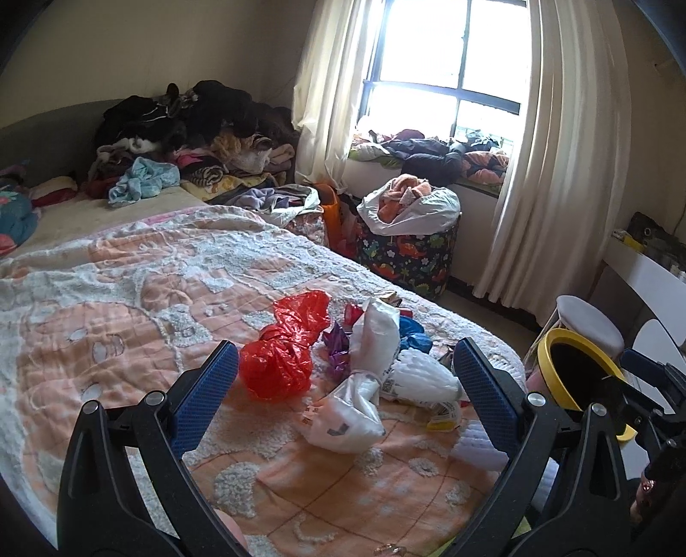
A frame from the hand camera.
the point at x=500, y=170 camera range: 119.5 cm.
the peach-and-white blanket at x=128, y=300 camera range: 30.7 cm.
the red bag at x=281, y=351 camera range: 21.4 cm.
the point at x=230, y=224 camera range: 60.3 cm.
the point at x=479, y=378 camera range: 8.3 cm.
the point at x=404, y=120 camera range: 204.3 cm.
